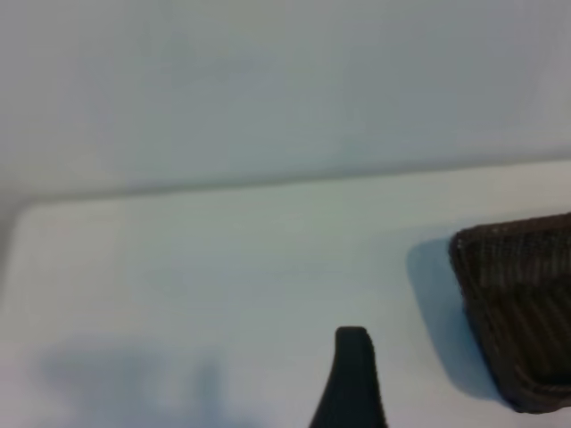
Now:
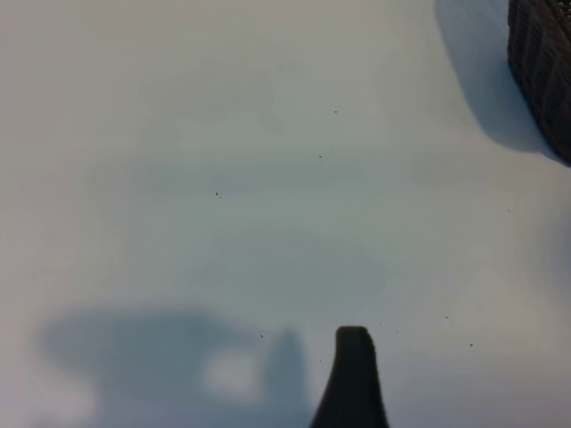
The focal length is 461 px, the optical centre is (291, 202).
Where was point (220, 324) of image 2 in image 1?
out of view
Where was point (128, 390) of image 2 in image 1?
out of view
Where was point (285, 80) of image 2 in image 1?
[283, 325]
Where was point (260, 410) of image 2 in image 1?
out of view
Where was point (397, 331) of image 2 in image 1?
out of view
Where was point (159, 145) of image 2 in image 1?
[196, 390]
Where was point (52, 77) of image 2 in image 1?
[118, 331]
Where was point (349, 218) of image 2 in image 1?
out of view
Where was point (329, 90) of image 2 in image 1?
[315, 332]
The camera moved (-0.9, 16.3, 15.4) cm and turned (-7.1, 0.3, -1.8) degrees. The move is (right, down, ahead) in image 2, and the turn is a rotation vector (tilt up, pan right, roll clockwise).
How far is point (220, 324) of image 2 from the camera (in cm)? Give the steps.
Same point in image 1: out of view, so can't triangulate
Depth by eye ≈ 26.1 cm
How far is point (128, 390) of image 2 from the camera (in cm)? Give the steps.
Same point in image 1: out of view, so can't triangulate
Depth by eye ≈ 24.3 cm
